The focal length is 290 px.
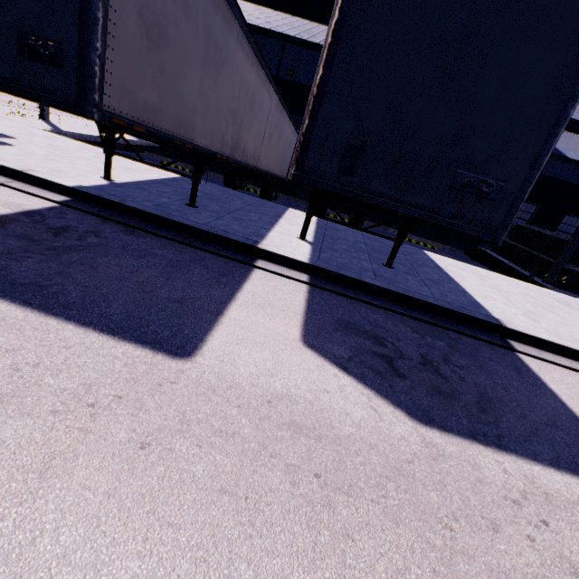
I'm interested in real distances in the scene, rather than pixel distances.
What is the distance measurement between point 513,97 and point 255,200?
798cm

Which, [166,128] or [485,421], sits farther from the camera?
[166,128]

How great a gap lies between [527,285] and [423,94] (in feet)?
32.0

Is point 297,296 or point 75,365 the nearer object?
point 75,365

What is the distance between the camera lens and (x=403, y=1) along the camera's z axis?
111 inches

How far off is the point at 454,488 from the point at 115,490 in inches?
102

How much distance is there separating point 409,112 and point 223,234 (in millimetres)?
3789

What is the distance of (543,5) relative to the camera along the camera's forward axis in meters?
2.69

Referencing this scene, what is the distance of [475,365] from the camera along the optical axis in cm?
444

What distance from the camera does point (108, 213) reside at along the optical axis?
5641 millimetres

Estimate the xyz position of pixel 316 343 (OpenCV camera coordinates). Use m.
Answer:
(0.35, 0.70, 3.78)

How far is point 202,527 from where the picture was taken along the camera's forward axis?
1.73 metres

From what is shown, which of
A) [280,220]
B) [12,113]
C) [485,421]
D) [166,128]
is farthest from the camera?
[12,113]

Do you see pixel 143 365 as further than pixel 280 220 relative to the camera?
No

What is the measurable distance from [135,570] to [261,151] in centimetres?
1123

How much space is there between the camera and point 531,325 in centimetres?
607

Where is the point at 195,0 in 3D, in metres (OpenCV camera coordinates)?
(-1.44, -4.43, 4.44)

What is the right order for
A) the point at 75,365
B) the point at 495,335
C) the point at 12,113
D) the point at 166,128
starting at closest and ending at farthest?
the point at 75,365
the point at 166,128
the point at 495,335
the point at 12,113

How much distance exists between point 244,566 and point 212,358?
171cm

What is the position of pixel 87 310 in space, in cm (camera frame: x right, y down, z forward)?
(-219, 23, 314)

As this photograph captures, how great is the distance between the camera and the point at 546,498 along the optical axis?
260 centimetres

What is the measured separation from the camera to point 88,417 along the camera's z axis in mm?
2125

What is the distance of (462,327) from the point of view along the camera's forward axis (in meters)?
5.47
